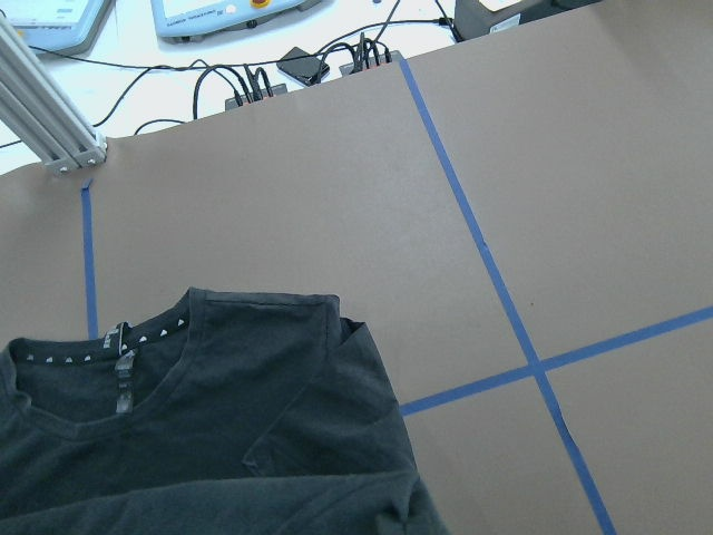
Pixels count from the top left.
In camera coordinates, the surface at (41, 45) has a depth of 83 centimetres.
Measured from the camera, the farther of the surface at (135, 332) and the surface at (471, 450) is the surface at (135, 332).
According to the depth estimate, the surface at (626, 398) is 44 centimetres from the camera.
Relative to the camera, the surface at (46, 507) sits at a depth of 44 centimetres.
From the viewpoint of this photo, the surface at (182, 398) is 47 centimetres away.
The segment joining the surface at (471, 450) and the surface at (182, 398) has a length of 26 centimetres.
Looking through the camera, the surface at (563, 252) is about 50 centimetres away.
